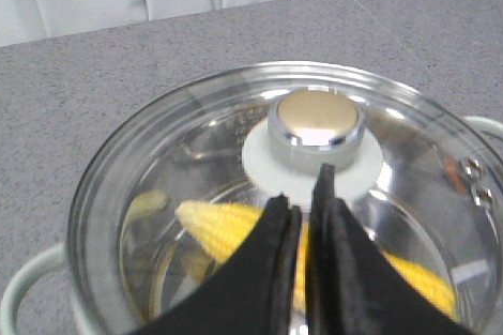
Estimate the width of the lid knob: is it below 3 cm? Answer yes or no. Answer: No
Compared to the corn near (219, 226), is the lid knob more to the left or to the right in this photo? Answer: Right
Answer up or down. In the frame, which way is the corn from the lid knob? Answer: Down
